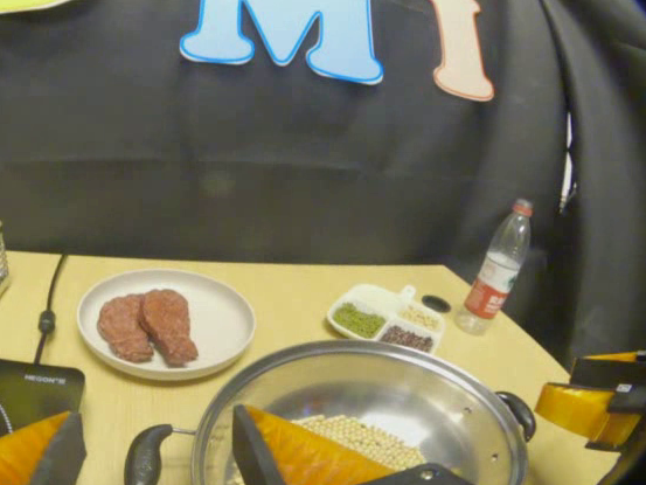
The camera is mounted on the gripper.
(1) Need depth of the spot at pixel column 110, row 182 from the camera. Measure in inches. Round it. Number only.
Solution: 20
(2) Length of the straight line joining the plate at column 221, row 320 and the steel pot at column 366, row 415 (inches)? Round it. Number only.
Solution: 9
(3) the depth at the spot at pixel column 29, row 63 (inches)? Round it. Number only.
Solution: 15
(4) Where along the depth axis is the steel pot at column 366, row 415, counting from the camera (inches)? Round it. Number only.
Solution: 13
(5) Any idea how far the spot at pixel column 292, row 376 is from the spot at pixel column 29, row 63 (inches)? Round it. Number only.
Solution: 24
(6) Checking: how far is the spot at pixel column 292, row 376 from my camera right now (inches)? Round it. Number only.
Solution: 12
(7) How far back from the lens is the spot at pixel column 442, row 410 (inches)? Round it. Number only.
Solution: 13
